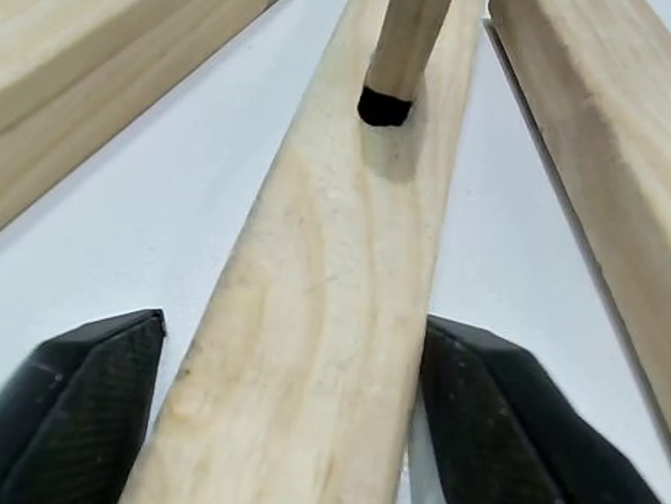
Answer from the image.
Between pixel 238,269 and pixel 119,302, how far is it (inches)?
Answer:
1.6 inches
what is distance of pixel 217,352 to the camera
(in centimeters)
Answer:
7.3 centimeters
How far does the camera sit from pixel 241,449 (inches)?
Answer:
2.5 inches
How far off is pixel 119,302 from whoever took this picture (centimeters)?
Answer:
10.1 centimeters
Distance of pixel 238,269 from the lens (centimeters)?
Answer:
8.3 centimeters
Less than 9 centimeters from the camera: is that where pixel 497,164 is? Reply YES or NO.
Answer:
NO
